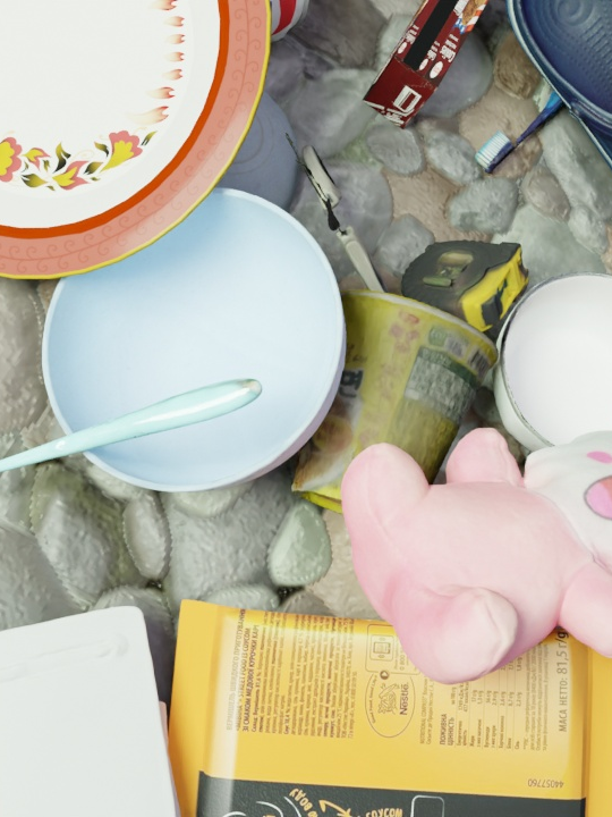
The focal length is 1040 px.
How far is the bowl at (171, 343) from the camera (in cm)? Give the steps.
Edges: (41, 341), (345, 339)
Real size ≈ 15.2 cm
Size in pixels = √((345 - 41)² + (341 - 339)²) = 304 px
Depth = focal length × real size / size in pixels = 1040 × 15.2 / 304 = 52.0 cm
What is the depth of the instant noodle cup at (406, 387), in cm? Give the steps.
Edges: (398, 295), (338, 511)
Real size ≈ 12.1 cm
Size in pixels = √((398 - 338)² + (511 - 295)²) = 224 px
Depth = focal length × real size / size in pixels = 1040 × 12.1 / 224 = 56.2 cm
